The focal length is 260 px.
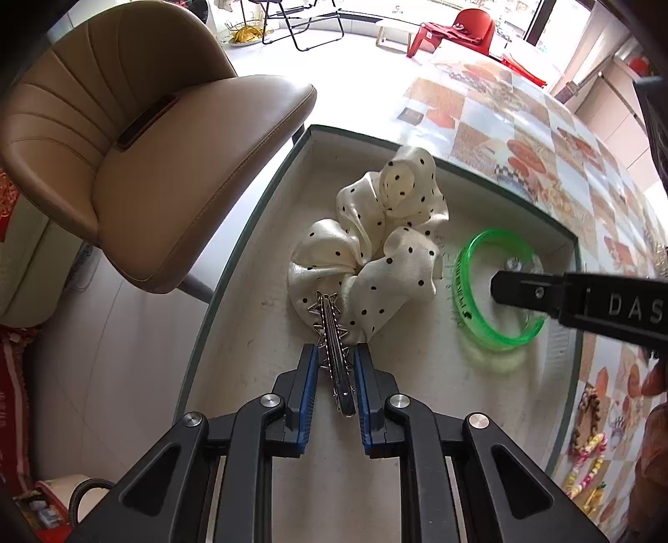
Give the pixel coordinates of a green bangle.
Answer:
[497, 338]

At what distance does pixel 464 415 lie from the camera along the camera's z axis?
12.5 centimetres

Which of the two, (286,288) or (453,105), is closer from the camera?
(286,288)

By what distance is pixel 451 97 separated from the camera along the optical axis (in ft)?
0.694

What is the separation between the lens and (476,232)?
15.6cm

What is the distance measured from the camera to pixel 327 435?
0.121 m

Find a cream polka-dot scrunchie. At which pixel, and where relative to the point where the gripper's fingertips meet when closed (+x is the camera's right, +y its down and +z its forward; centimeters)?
[375,242], offset (2.1, -5.7, 0.2)

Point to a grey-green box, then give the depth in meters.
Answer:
(266, 201), 0.127 meters

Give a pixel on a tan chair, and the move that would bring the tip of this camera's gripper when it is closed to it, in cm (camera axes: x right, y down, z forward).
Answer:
(145,166), offset (-33.9, -24.5, 19.8)

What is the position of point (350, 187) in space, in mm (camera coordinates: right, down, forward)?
(8, -53, 133)

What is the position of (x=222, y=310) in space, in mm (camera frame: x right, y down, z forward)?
(-54, 12, 114)

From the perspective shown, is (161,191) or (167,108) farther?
(167,108)

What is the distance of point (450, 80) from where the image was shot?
8.79 inches

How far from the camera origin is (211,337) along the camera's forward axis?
0.358 feet

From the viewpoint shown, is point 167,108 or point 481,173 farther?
point 167,108

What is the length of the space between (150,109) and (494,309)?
71.9 cm

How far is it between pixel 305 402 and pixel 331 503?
0.293 ft

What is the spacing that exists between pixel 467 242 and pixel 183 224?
0.337m

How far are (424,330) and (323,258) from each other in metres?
0.069

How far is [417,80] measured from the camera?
8.55 inches

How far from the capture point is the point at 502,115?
211 millimetres
